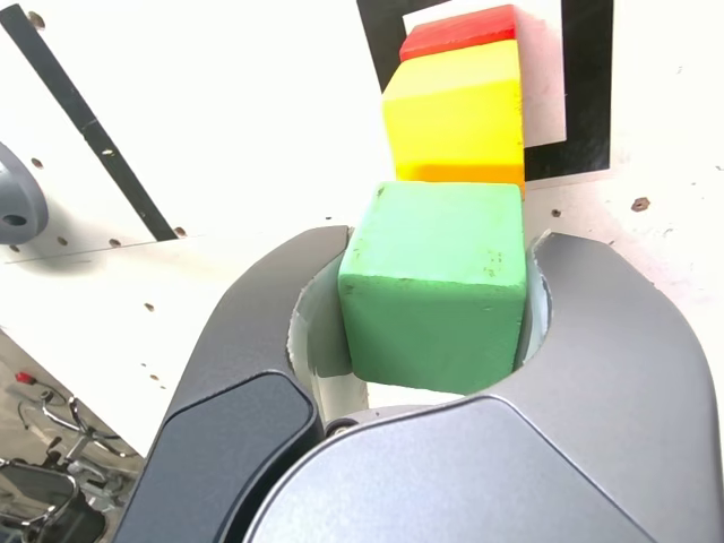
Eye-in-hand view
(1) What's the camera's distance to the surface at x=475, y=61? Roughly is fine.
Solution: The surface at x=475, y=61 appears at a camera distance of 14 cm.
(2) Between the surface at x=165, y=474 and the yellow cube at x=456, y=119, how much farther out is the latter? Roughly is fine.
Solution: Compared with the surface at x=165, y=474, the yellow cube at x=456, y=119 is farther from the lens by 7 cm.
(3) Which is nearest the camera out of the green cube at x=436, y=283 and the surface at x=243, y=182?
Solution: Of the green cube at x=436, y=283 and the surface at x=243, y=182, the lower depth value goes to the green cube at x=436, y=283.
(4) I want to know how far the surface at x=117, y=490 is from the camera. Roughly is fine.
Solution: Judging by eye, the surface at x=117, y=490 is 301 cm from the camera.
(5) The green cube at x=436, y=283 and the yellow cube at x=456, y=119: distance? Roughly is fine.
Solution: In the real scene, the green cube at x=436, y=283 and the yellow cube at x=456, y=119 are separated by 6 cm, point to point.
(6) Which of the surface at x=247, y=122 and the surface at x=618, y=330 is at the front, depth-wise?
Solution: Measured from the camera, the closer of the surface at x=247, y=122 and the surface at x=618, y=330 is the surface at x=618, y=330.
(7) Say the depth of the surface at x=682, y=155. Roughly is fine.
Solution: The surface at x=682, y=155 sits 20 cm from the camera.
